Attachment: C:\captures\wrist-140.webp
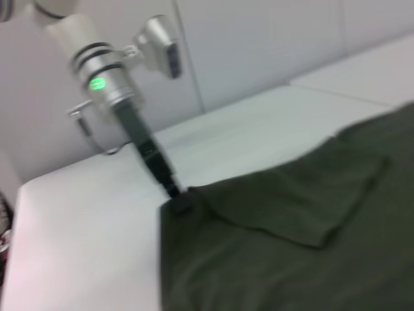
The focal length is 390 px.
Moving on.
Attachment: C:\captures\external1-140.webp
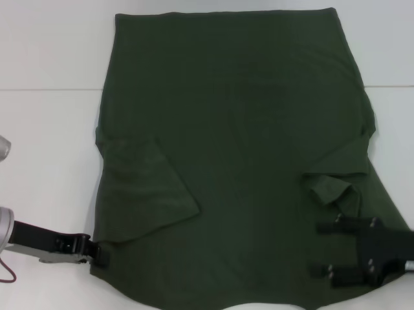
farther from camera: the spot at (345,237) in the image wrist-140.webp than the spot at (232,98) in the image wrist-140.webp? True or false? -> false
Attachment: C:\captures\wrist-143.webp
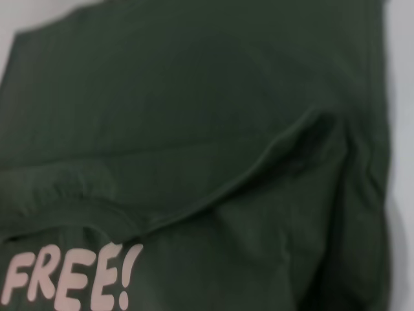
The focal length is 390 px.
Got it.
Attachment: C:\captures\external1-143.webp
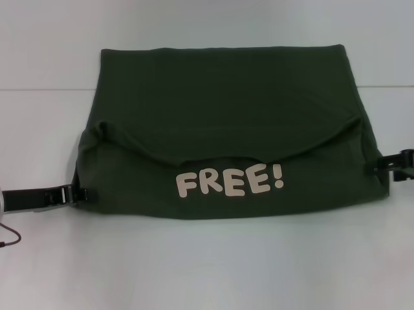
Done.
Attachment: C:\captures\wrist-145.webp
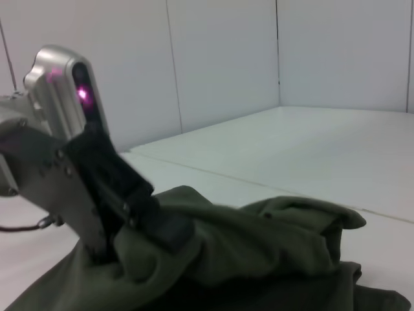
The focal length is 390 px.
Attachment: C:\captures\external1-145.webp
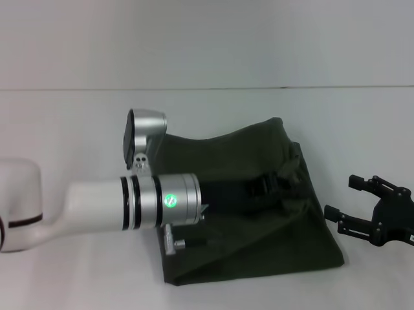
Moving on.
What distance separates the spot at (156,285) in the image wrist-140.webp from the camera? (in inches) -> around 14.9 inches
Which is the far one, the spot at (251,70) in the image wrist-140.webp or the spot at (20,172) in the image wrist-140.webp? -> the spot at (251,70) in the image wrist-140.webp
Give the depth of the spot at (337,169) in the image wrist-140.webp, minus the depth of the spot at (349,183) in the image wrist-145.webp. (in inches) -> -4.4 inches
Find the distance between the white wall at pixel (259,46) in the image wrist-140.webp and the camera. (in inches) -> around 34.5 inches
